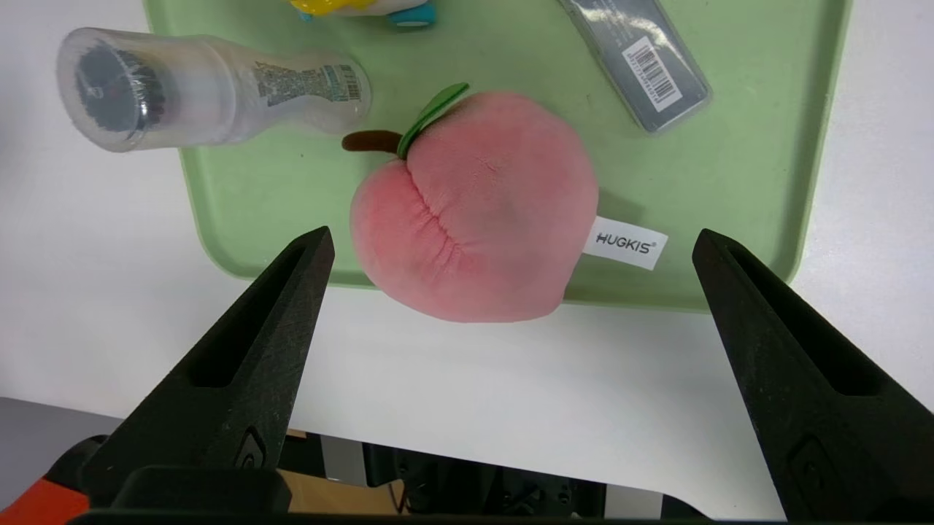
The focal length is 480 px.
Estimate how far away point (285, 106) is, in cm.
21.4
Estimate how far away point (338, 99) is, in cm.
25.1
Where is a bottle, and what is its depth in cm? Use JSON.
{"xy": [160, 92], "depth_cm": 15.5}
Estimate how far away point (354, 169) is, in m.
0.30
